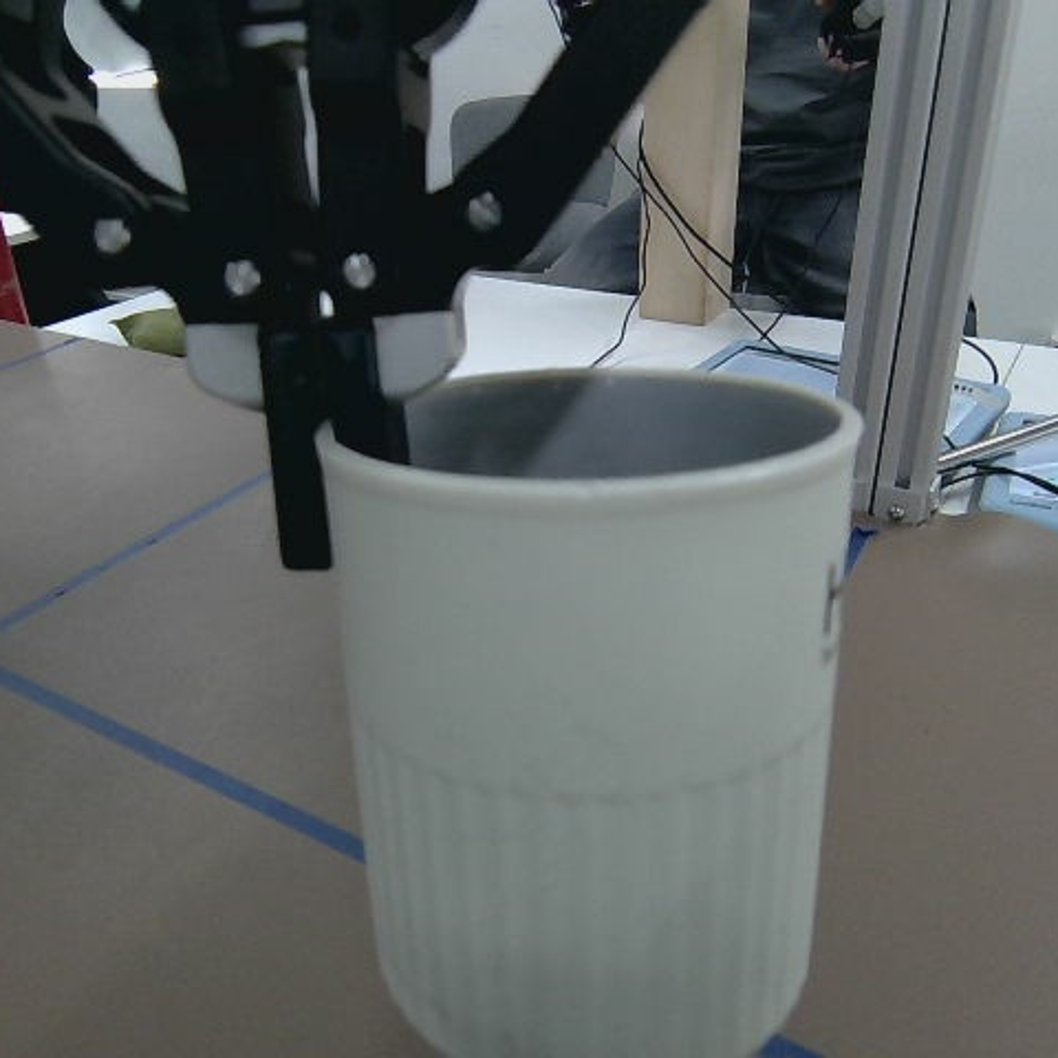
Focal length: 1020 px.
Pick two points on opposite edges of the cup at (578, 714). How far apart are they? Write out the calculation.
Real size ≈ 7.2 cm
Edge pixels: (351, 714), (829, 714)
Apparent size = 829 − 351 = 478 px
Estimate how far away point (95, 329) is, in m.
1.34
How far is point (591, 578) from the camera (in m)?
0.12
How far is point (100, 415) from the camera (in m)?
0.85
